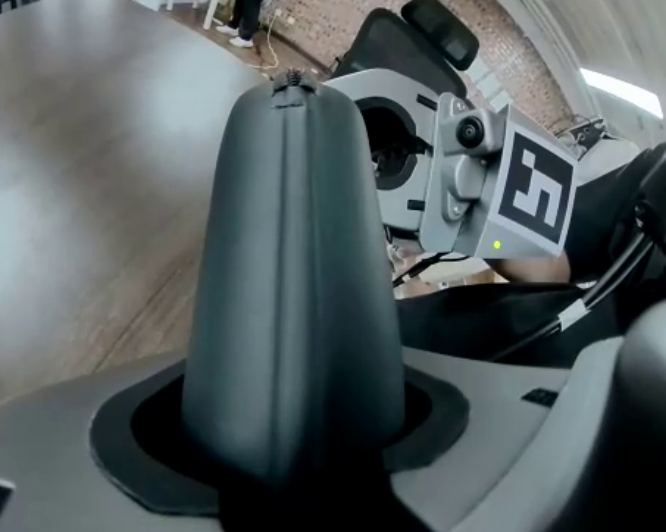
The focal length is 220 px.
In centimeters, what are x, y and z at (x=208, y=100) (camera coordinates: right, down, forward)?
(-21.7, -29.9, 29.0)

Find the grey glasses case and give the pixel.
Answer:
(294, 256)

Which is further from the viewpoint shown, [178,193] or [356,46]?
[356,46]

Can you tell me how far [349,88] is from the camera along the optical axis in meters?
0.112

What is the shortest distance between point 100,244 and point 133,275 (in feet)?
0.167

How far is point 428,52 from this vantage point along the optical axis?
2.139ft

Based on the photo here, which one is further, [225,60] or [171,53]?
[225,60]

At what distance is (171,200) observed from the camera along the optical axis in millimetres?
216

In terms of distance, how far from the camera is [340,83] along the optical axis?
0.110m

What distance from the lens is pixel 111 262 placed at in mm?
158

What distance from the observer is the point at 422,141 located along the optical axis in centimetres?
13.0

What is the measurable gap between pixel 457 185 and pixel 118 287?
0.296 m

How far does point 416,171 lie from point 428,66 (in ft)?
3.248

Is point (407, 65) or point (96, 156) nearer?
point (96, 156)

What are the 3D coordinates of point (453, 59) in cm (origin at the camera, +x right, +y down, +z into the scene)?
(56.0, -80.9, 66.4)

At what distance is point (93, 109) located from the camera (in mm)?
151

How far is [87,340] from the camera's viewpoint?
0.129m

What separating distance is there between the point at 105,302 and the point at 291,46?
3.957m
